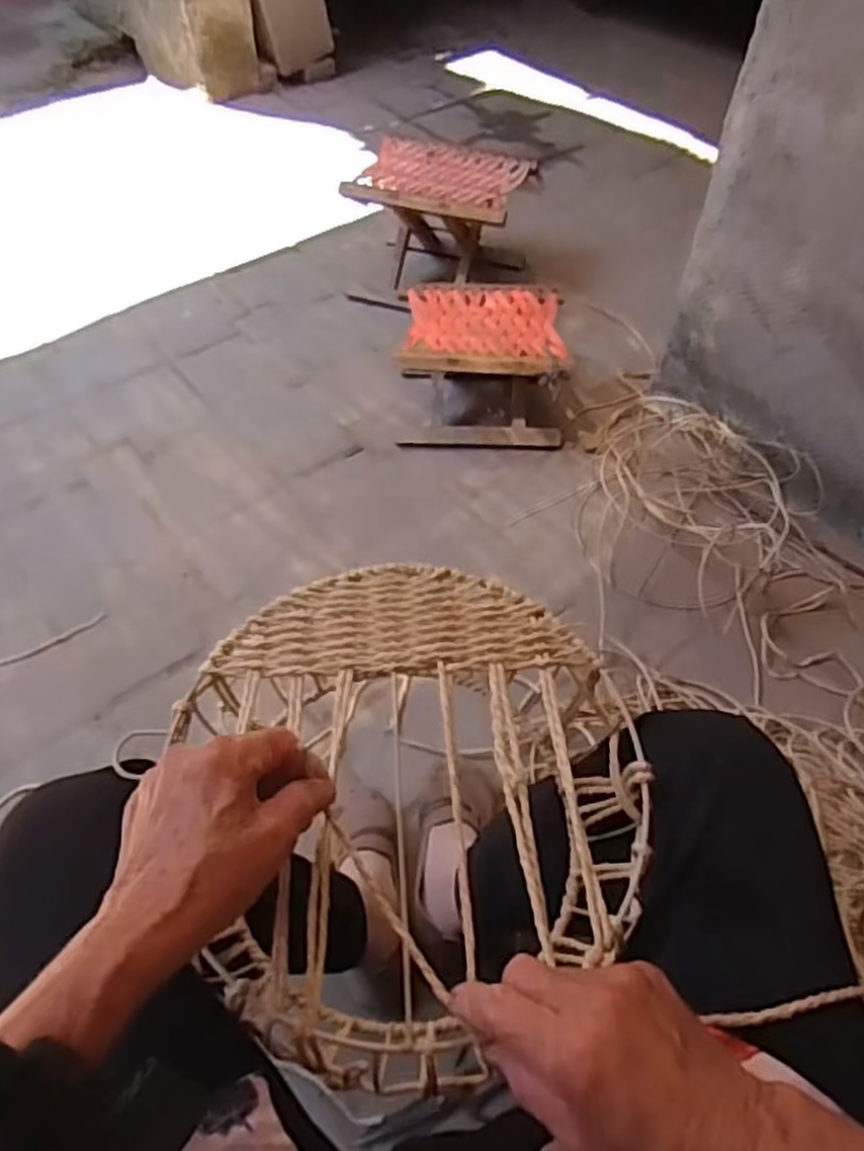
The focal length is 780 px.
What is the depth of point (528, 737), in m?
0.445
